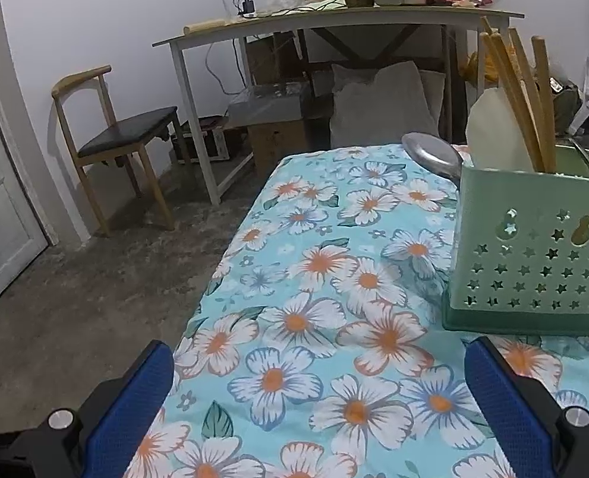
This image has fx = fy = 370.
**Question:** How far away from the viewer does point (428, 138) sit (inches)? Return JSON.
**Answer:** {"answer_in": 11.0}

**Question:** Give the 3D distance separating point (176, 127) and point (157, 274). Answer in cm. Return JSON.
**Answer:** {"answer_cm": 70.8}

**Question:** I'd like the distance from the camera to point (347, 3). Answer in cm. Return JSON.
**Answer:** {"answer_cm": 117.1}

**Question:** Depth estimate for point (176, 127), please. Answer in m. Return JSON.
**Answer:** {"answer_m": 1.543}

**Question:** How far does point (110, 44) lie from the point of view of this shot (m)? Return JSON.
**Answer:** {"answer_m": 1.423}

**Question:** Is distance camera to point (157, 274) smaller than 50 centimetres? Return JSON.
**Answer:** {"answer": false}

